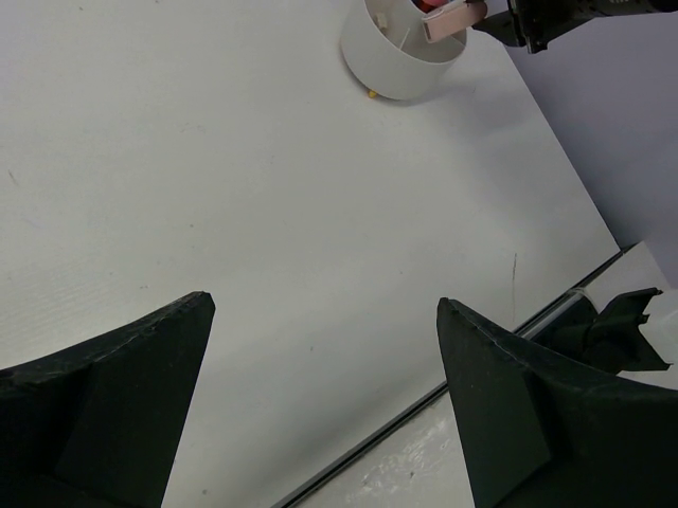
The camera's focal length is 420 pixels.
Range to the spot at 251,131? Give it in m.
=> 0.48 m or so.
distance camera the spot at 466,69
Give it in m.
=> Estimated at 0.65 m.
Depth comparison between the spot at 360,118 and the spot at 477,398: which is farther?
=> It would be the spot at 360,118.
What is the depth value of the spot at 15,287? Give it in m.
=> 0.36 m, roughly.
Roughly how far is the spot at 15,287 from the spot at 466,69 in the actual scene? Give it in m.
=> I'd say 0.65 m.
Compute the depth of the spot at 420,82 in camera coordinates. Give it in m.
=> I'd say 0.53 m.
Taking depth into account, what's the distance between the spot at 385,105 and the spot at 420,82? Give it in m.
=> It comes to 0.06 m.
